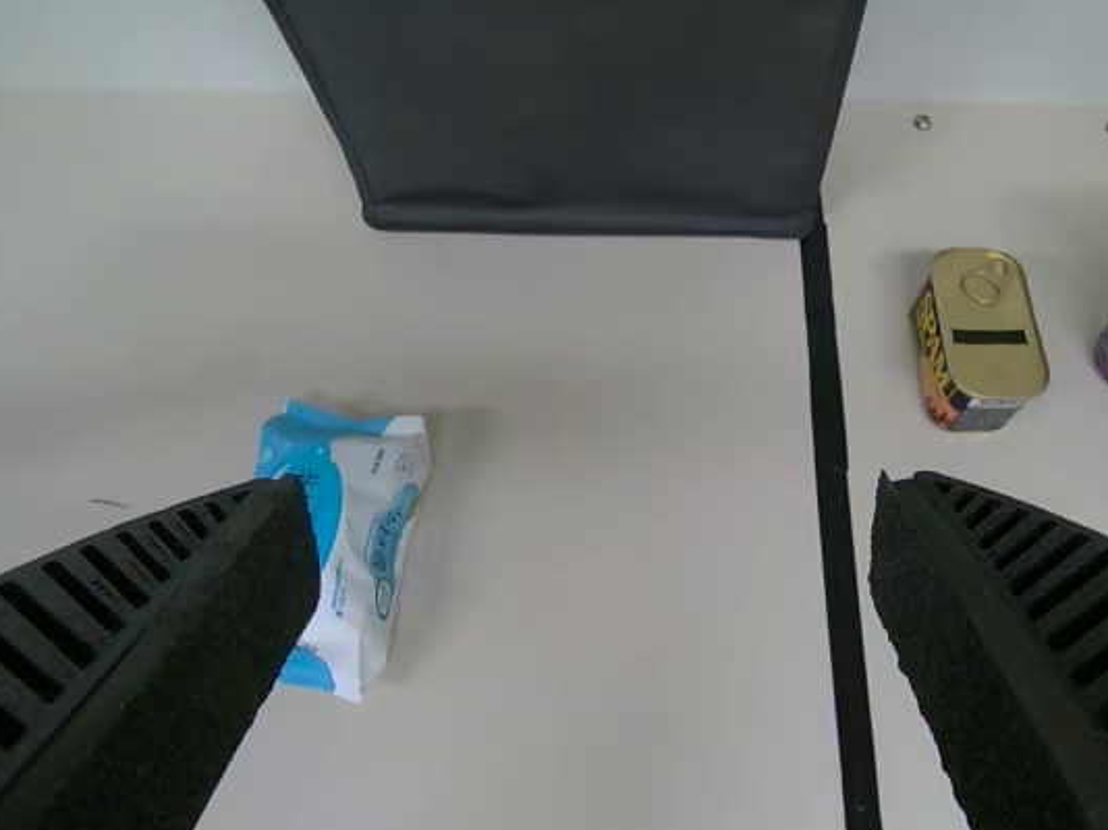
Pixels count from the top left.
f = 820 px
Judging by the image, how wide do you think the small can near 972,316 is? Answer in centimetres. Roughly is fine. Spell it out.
Six centimetres

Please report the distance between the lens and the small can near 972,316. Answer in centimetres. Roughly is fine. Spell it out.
Forty-seven centimetres

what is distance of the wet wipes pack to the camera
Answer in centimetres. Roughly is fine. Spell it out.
Forty-one centimetres

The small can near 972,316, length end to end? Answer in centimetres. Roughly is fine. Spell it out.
Eleven centimetres

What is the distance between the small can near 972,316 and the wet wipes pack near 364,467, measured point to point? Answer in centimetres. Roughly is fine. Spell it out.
Thirty-four centimetres

